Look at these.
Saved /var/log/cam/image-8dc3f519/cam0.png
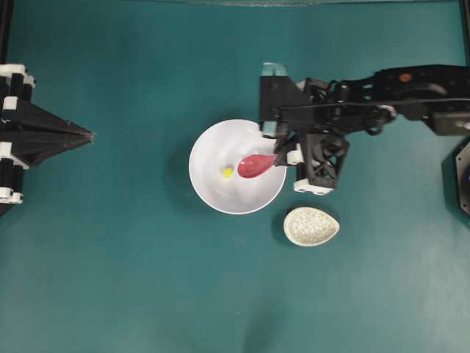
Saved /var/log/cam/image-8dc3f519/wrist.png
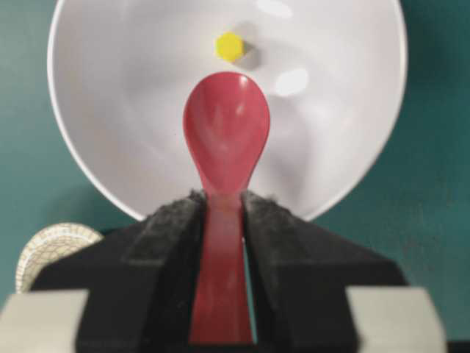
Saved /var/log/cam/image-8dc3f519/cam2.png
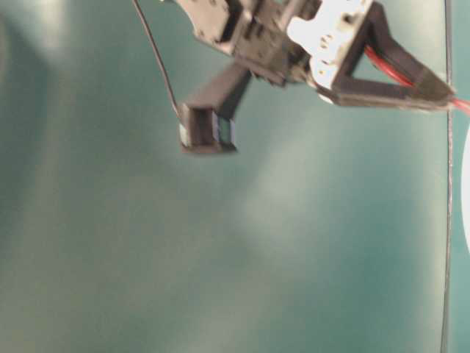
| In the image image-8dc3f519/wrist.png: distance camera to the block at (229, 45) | 0.248 m. |
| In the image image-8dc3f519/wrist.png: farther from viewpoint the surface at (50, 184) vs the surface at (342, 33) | The surface at (50, 184). |
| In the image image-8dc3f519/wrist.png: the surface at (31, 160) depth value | 0.287 m. |
